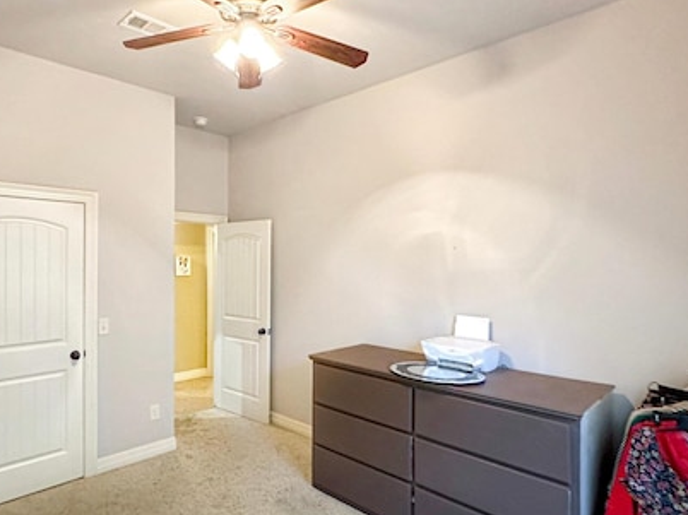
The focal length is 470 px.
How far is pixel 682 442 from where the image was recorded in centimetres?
209

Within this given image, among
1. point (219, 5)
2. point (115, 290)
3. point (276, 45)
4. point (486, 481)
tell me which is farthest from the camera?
point (115, 290)

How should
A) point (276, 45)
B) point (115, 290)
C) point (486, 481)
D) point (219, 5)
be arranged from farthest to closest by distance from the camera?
point (115, 290)
point (276, 45)
point (486, 481)
point (219, 5)

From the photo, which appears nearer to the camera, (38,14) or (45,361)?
(38,14)

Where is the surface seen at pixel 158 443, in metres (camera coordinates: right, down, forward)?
(-1.56, 1.55, 3.79)

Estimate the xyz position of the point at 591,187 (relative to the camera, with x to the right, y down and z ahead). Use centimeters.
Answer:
(139, -40, 282)

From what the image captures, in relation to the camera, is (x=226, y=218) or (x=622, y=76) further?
(x=226, y=218)

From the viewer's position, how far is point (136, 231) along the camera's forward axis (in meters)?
3.67

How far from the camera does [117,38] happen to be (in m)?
2.91

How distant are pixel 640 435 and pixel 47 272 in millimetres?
3568

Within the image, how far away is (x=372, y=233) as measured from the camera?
3.91 meters

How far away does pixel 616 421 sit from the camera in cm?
271

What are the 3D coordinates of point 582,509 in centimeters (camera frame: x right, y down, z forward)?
(107, 114, 225)

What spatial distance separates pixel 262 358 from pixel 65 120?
2.71m

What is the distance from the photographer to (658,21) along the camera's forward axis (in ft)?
8.58

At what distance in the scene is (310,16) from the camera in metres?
2.72

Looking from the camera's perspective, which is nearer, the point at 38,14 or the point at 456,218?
the point at 38,14

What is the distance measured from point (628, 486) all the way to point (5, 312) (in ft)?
11.8

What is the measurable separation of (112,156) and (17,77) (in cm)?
78

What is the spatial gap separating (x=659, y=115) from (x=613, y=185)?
399 millimetres

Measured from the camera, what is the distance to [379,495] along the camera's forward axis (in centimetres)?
294

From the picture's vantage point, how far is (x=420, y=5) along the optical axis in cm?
269

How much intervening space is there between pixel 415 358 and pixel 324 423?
0.79 metres
